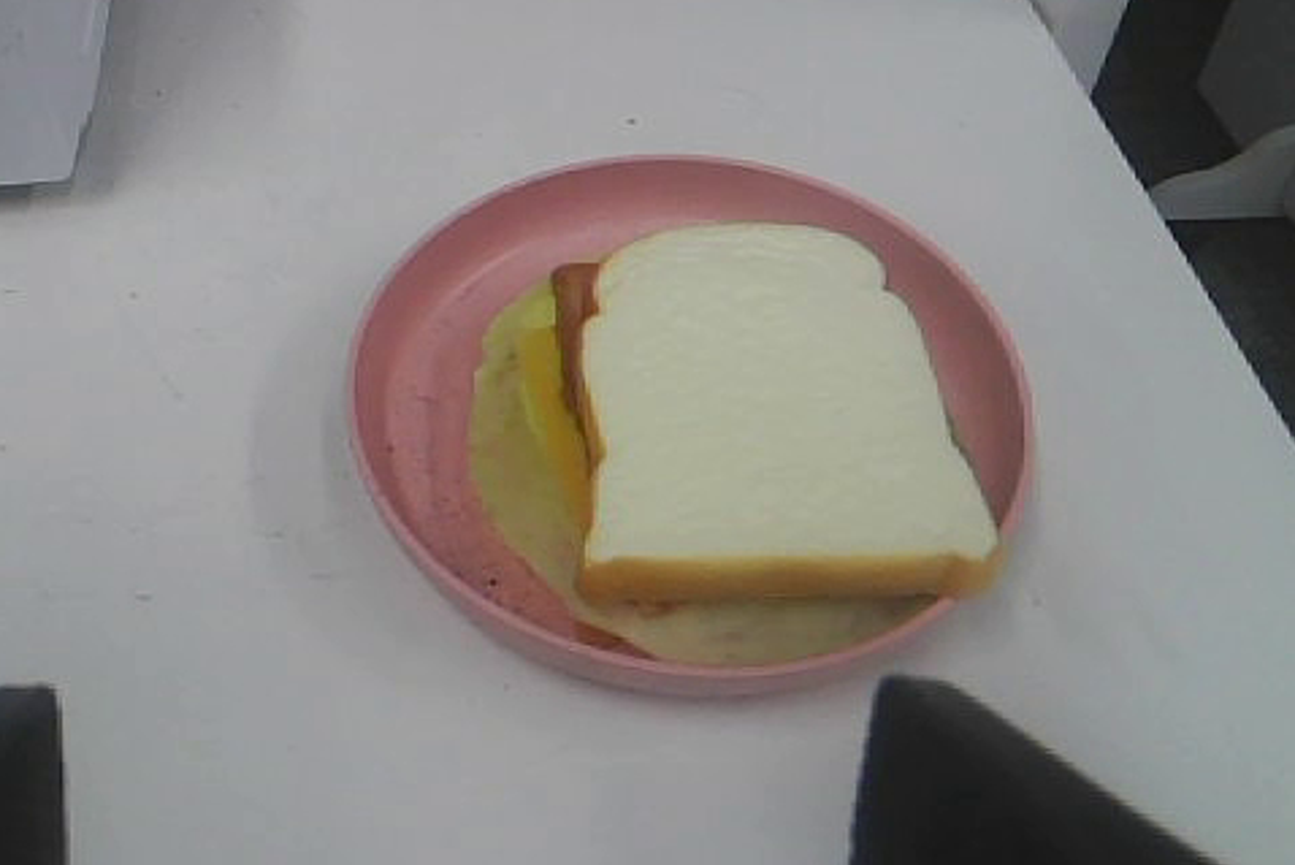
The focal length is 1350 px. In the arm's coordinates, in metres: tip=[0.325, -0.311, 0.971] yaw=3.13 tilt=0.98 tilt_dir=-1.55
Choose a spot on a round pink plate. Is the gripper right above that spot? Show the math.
Round pink plate: pixel (407, 343)
Where the gripper would land: below the picture
Error right in the picture ≈ -0.024 m
Error up in the picture ≈ 0.247 m
Picture right, in the arm's axes = (cos(yaw), sin(yaw)) = (cos(3.13), sin(3.13)) = (-1.000, 0.012)
Picture up, in the arm's axes = (-sin(yaw), cos(yaw)) = (-0.012, -1.000)
Move = error right · picture right + error up · picture up = -0.024 · (-1.000, 0.012) + 0.247 · (-0.012, -1.000) = (0.021, -0.247) m
New position = tip + move = (0.325, -0.311) + (0.021, -0.247) = (0.346, -0.558) m
Length of the move = √(0.021² + (-0.247)²) = 0.248 m
Lined up (within 0.02 m)? 0.248 ≥ 0.02, so no
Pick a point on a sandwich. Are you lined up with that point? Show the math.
Sandwich: pixel (762, 413)
Where the gripper would land: below the picture
Error right in the picture ≈ 0.081 m
Error up in the picture ≈ 0.183 m
Picture right, in the arm's axes = (cos(yaw), sin(yaw)) = (cos(3.13), sin(3.13)) = (-1.000, 0.012)
Picture up, in the arm's axes = (-sin(yaw), cos(yaw)) = (-0.012, -1.000)
Move = error right · picture right + error up · picture up = 0.081 · (-1.000, 0.012) + 0.183 · (-0.012, -1.000) = (-0.083, -0.182) m
New position = tip + move = (0.325, -0.311) + (-0.083, -0.182) = (0.242, -0.493) m
Length of the move = √((-0.083)² + (-0.182)²) = 0.200 m
Lined up (within 0.02 m)? 0.200 ≥ 0.02, so no
